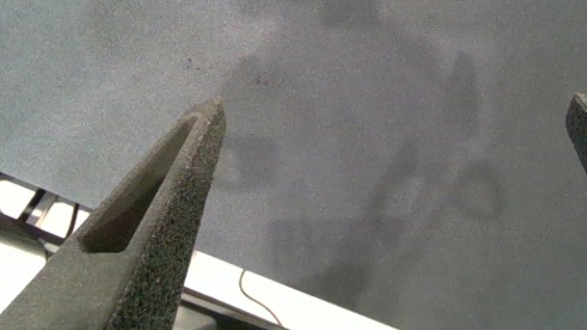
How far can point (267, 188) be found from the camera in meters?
0.243

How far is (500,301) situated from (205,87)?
0.688 feet

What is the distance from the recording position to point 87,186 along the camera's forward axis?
9.73 inches

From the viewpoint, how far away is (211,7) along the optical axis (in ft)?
0.672

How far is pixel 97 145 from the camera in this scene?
237 millimetres

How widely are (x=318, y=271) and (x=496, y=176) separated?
0.113m

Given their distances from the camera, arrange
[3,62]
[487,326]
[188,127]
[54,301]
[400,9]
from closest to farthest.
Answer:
[54,301] → [188,127] → [400,9] → [3,62] → [487,326]

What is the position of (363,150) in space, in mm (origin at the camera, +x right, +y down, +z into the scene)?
(36, -7, 230)

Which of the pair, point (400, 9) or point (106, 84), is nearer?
point (400, 9)

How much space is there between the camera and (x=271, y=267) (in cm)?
26.5

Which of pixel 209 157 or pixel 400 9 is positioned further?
pixel 400 9

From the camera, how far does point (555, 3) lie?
19.2 cm

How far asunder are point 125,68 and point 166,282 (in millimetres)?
154

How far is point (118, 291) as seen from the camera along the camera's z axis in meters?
0.074

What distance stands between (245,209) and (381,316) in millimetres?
107

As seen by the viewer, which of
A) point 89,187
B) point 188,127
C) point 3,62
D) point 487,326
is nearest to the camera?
point 188,127

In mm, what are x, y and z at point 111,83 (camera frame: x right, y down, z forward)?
(-83, -38, 223)

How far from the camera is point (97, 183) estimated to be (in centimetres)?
24.6

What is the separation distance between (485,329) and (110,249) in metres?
0.257

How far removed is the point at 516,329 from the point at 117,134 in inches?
10.09

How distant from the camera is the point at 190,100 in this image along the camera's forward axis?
22.4 centimetres

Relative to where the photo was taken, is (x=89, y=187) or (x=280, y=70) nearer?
(x=280, y=70)

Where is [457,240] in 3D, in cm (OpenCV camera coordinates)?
(9.2, 4.3, 25.1)
